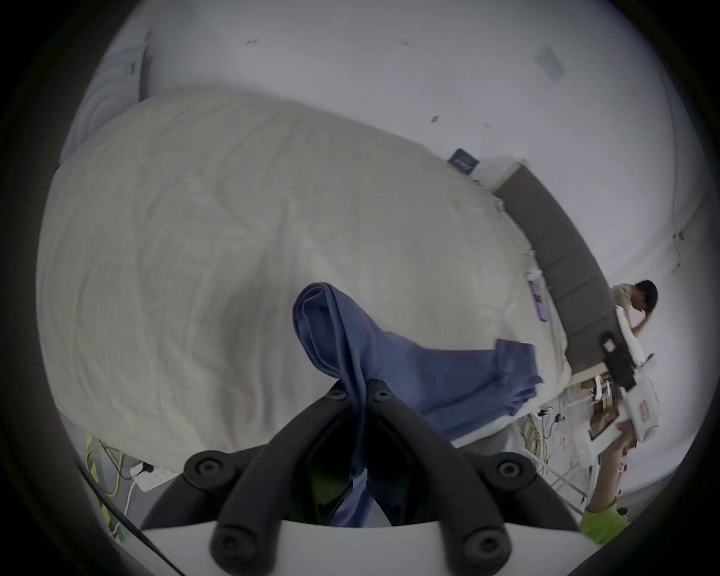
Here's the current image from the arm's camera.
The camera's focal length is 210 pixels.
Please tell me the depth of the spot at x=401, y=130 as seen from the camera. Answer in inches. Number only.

34.8

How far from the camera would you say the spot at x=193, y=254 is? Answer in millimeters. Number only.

234

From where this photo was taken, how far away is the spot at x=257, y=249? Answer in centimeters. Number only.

28.3

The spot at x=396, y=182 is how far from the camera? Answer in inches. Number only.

21.8

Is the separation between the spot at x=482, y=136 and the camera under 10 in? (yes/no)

no

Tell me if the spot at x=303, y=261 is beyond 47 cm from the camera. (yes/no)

no

